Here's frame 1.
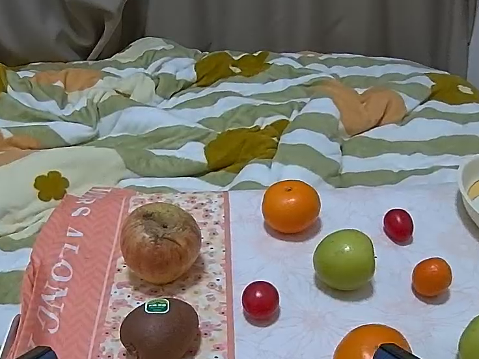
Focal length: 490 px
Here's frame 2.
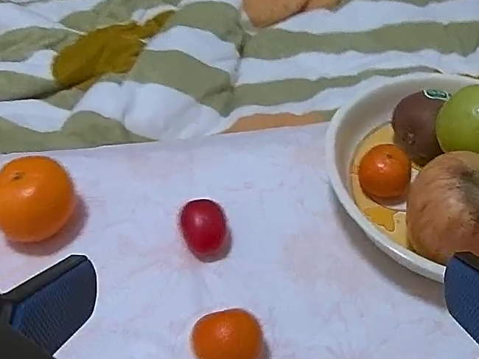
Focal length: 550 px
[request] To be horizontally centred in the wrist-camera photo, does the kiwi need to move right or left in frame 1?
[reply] right
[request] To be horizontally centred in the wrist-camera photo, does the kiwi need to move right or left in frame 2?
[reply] left
